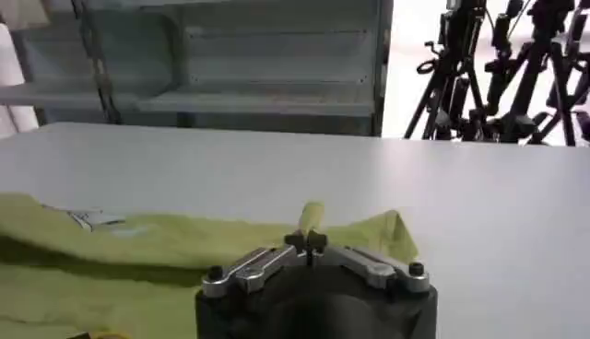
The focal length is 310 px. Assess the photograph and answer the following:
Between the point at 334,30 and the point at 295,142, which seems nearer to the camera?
the point at 295,142

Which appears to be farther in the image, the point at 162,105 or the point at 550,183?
the point at 162,105

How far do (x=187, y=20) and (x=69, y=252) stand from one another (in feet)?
4.44

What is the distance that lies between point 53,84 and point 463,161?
191.8 cm

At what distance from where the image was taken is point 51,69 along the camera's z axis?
5.394 feet

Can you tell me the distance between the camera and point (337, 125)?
1383 millimetres

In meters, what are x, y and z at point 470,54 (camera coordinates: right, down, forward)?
(0.497, -0.349, 0.875)

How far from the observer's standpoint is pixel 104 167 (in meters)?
0.47

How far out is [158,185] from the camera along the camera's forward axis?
413 mm

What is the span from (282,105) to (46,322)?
0.91 meters

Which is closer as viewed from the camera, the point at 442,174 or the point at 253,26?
the point at 442,174

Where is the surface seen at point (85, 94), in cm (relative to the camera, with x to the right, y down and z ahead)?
(-94.2, -35.7, 133.3)

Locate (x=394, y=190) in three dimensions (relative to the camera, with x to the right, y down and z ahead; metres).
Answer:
(0.119, 0.018, 0.382)

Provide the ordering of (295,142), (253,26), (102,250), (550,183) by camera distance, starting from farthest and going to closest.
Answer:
(253,26) → (295,142) → (550,183) → (102,250)

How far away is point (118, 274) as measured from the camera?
0.909 feet

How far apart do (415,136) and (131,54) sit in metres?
1.20

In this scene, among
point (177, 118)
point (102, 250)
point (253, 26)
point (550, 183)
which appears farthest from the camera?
point (177, 118)

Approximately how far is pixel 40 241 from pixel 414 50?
53.42 inches

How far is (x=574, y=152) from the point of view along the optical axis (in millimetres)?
467

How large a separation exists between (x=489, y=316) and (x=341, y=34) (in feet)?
4.06

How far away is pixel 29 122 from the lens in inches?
78.59

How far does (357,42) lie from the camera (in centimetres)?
125.0

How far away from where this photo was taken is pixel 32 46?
5.273 ft
